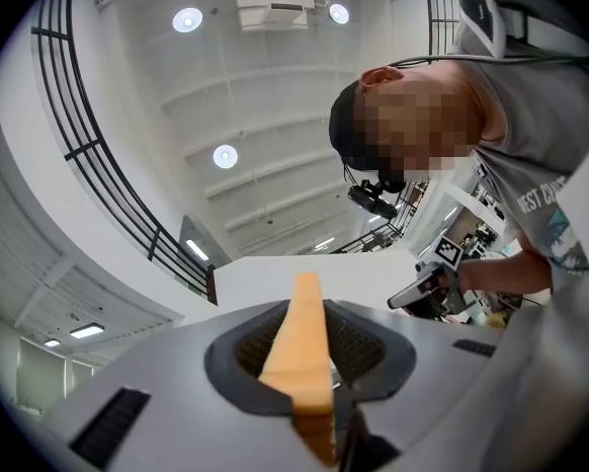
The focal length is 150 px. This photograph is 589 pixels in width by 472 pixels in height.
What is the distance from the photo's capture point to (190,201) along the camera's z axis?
3256mm

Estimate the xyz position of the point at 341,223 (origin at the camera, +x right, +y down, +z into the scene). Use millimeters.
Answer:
(2579, -684, 8084)

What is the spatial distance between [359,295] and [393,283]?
0.67 meters

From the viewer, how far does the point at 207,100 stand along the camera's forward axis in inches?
105.83

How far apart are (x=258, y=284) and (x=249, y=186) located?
3.35 meters

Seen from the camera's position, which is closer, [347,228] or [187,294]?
[187,294]

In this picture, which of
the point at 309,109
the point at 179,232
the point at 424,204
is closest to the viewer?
the point at 179,232

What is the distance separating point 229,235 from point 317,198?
12.602 ft

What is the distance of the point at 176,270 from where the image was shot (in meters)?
2.15

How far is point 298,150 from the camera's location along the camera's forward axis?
4.65 metres

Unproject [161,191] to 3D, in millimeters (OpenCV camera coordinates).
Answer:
(-2656, -834, 2428)

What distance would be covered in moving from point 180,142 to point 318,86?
4184 mm

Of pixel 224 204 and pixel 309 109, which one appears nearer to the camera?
pixel 309 109

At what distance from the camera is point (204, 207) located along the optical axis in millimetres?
4106

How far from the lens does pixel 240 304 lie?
8.510 ft

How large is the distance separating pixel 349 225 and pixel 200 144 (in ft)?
25.74

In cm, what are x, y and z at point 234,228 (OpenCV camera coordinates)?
(-228.4, -27.4, 558.4)

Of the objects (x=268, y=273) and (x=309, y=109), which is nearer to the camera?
(x=268, y=273)

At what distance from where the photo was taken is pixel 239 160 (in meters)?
4.17

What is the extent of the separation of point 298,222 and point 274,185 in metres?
2.09

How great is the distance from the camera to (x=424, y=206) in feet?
11.02

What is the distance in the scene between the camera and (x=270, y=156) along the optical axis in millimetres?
4459

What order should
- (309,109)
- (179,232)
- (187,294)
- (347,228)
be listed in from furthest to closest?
(347,228)
(309,109)
(179,232)
(187,294)
